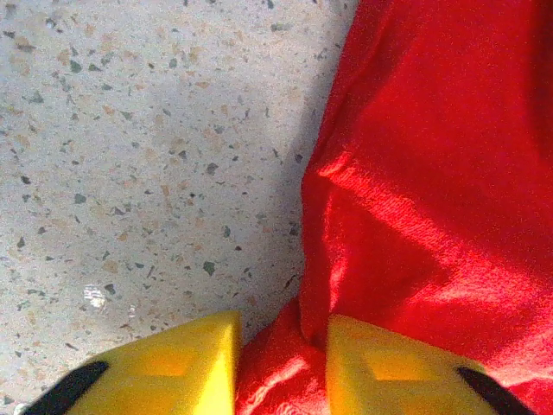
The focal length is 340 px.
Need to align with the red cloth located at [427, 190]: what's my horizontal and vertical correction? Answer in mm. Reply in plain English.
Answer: Approximately 41 mm right and 34 mm up.
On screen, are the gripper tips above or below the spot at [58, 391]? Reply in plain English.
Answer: The gripper tips appear above the spot at [58, 391] in the frame.
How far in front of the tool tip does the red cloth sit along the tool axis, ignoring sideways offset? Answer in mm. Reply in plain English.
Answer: 20 mm along the approach axis.
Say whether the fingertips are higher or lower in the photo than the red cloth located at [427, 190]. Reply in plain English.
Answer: In the photo, the fingertips appear lower than the red cloth located at [427, 190].
